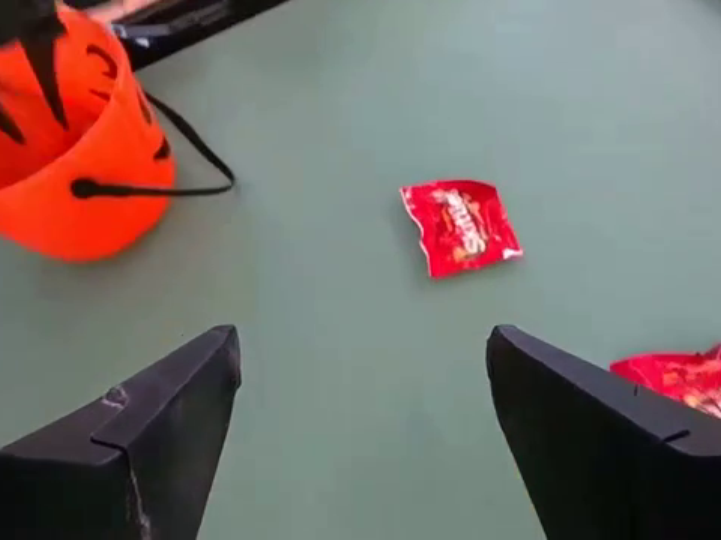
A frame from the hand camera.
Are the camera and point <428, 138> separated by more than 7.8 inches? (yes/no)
Yes

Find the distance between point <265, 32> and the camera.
51.4 centimeters

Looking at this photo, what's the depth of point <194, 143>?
45.7 centimeters

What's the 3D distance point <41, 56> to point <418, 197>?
28.9 centimeters

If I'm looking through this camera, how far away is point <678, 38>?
44.9 centimeters

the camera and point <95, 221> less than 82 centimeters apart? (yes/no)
Yes

